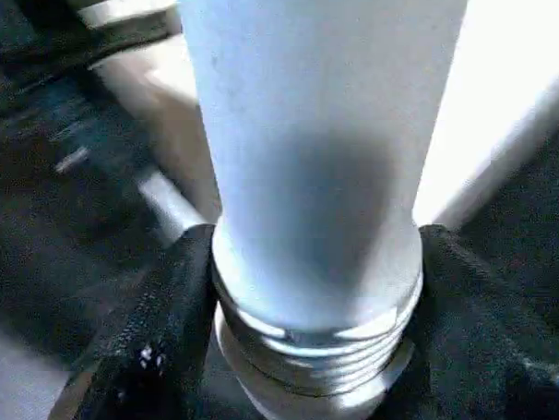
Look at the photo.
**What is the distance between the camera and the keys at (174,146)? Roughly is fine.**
Keys not found.

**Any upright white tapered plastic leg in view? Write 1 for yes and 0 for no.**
1

